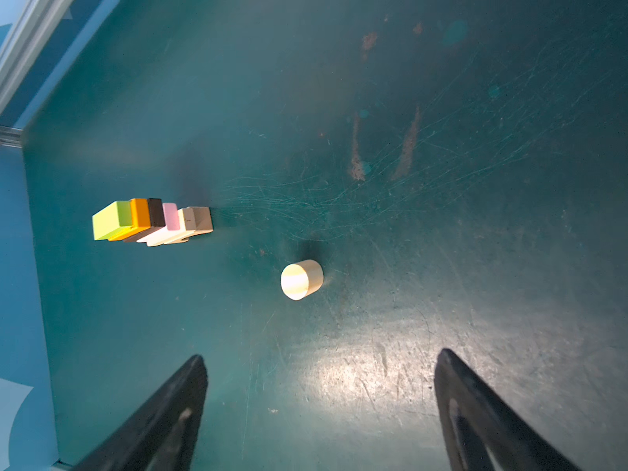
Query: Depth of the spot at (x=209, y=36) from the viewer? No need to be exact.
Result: About 314 mm.
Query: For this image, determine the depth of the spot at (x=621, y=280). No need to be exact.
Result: About 165 mm.
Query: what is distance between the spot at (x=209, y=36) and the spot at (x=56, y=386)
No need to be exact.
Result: About 732 mm.
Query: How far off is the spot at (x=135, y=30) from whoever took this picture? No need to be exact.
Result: About 387 mm.
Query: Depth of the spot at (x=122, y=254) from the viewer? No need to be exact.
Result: About 435 mm.
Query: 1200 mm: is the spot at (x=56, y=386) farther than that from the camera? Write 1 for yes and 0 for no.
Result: 0
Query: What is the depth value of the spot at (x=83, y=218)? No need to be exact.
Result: About 493 mm.
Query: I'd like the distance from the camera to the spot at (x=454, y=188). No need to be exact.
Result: About 203 mm.
